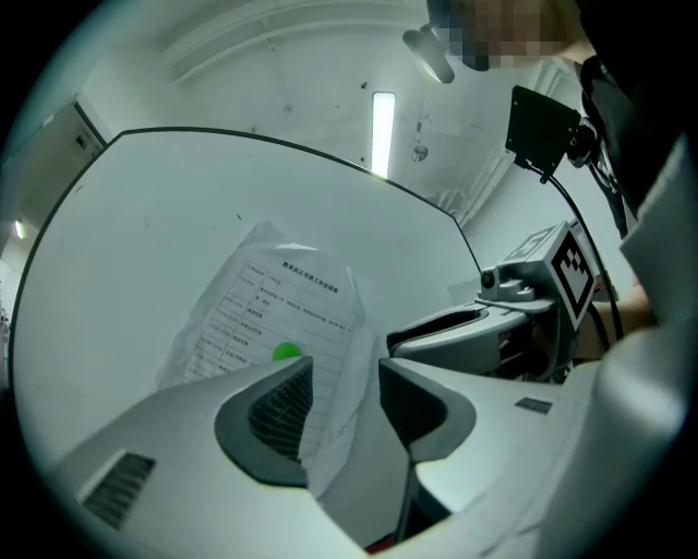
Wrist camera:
Who's closer to the camera, the spot at pixel (444,146) or the spot at pixel (233,325)? Answer in a sentence. Answer: That would be the spot at pixel (233,325).
Which is nearer to us in this shot, the spot at pixel (275,205) or the spot at pixel (329,417)? Tell me briefly. Answer: Looks like the spot at pixel (329,417).
I want to know how far the spot at pixel (413,179) is from the camera. In metres, please. Tell me briefly. Answer: Approximately 2.31 m.
